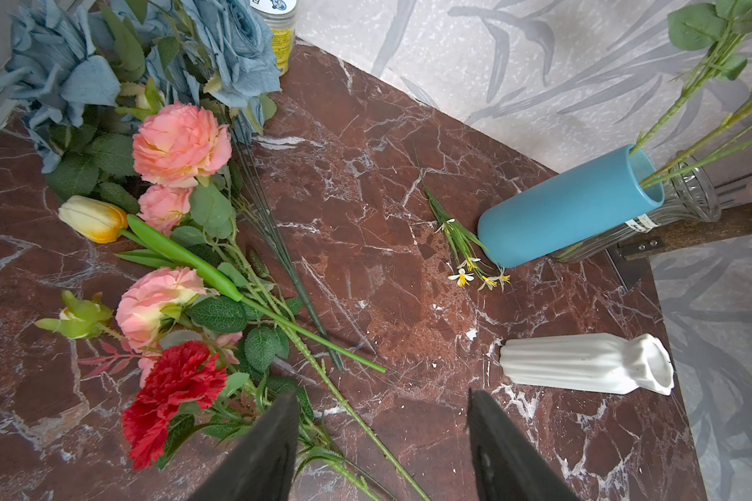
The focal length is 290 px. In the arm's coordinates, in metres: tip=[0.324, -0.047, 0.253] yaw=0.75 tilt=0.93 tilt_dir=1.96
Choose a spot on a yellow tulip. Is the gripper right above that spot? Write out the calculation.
Yellow tulip: at (92, 217)
Going straight down, the gripper lands at: (284, 380)
Gap right in the picture ≈ -0.177 m
Gap up in the picture ≈ 0.124 m
Picture right, in the arm's axes = (cos(yaw), sin(yaw)) = (cos(0.75), sin(0.75)) = (0.732, 0.682)
Picture up, in the arm's axes = (-sin(yaw), cos(yaw)) = (-0.682, 0.732)
Move = gap right × picture right + gap up × picture up = -0.177 × (0.732, 0.682) + 0.124 × (-0.682, 0.732) = (-0.214, -0.030) m
New position = tip + move = (0.324, -0.047) + (-0.214, -0.030) = (0.110, -0.077) m
Distance to move = √((-0.214)² + (-0.030)²) = 0.216 m
Lined up (within 0.02 m)? 0.216 ≥ 0.02, so no
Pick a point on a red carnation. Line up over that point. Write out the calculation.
Red carnation: at (183, 379)
Going straight down, the gripper lands at: (284, 380)
Gap right in the picture ≈ -0.078 m
Gap up in the picture ≈ 0.004 m
Picture right, in the arm's axes = (cos(yaw), sin(yaw)) = (cos(0.75), sin(0.75)) = (0.732, 0.682)
Picture up, in the arm's axes = (-sin(yaw), cos(yaw)) = (-0.682, 0.732)
Move = gap right × picture right + gap up × picture up = -0.078 × (0.732, 0.682) + 0.004 × (-0.682, 0.732) = (-0.060, -0.050) m
New position = tip + move = (0.324, -0.047) + (-0.060, -0.050) = (0.264, -0.097) m
Distance to move = √((-0.060)² + (-0.050)²) = 0.078 m
Lined up before the move (within 0.02 m)? 0.078 ≥ 0.02, so no
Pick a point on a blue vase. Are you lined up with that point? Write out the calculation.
Blue vase: at (585, 201)
Going straight down, the gripper lands at: (284, 380)
Gap right in the picture ≈ 0.294 m
Gap up in the picture ≈ 0.180 m
Picture right, in the arm's axes = (cos(yaw), sin(yaw)) = (cos(0.75), sin(0.75)) = (0.732, 0.682)
Picture up, in the arm's axes = (-sin(yaw), cos(yaw)) = (-0.682, 0.732)
Move = gap right × picture right + gap up × picture up = 0.294 × (0.732, 0.682) + 0.180 × (-0.682, 0.732) = (0.092, 0.332) m
New position = tip + move = (0.324, -0.047) + (0.092, 0.332) = (0.416, 0.285) m
Distance to move = √(0.092² + 0.332²) = 0.345 m
Lined up (within 0.02 m)? 0.345 ≥ 0.02, so no
